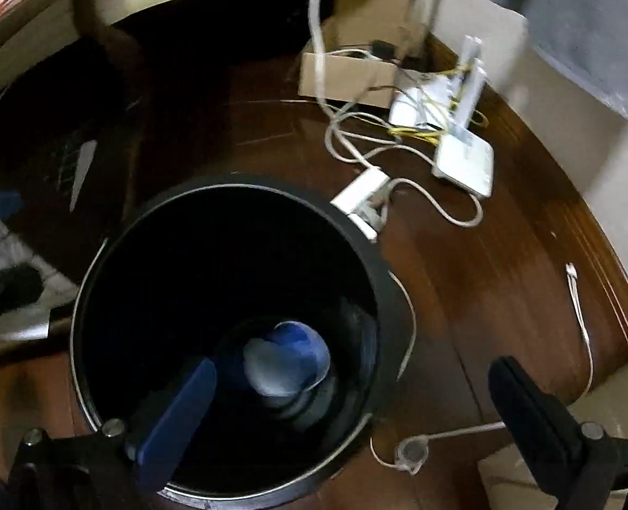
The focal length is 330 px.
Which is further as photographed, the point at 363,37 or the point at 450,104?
the point at 363,37

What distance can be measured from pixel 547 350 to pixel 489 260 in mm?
177

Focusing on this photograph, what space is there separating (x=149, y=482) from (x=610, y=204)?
641mm

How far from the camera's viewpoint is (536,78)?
47.2 centimetres

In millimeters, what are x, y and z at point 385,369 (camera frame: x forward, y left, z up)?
(184, -41, -67)

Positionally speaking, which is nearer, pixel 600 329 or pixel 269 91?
pixel 600 329

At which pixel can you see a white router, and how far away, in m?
[464, 159], 0.538 m

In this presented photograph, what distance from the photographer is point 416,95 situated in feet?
2.073

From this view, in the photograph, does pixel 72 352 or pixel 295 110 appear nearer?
pixel 72 352

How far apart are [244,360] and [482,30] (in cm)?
80.8

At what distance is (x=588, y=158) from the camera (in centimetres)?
41.3

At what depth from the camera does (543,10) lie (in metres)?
0.248

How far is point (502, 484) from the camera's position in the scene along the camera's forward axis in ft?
0.872

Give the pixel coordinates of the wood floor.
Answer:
(500, 267)

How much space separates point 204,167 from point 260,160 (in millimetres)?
111

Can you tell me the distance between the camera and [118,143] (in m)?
0.529

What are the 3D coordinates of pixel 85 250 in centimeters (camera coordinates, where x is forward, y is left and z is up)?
(40.4, 33.6, 0.8)

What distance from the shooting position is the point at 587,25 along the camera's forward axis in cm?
19.1

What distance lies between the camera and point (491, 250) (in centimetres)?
49.4
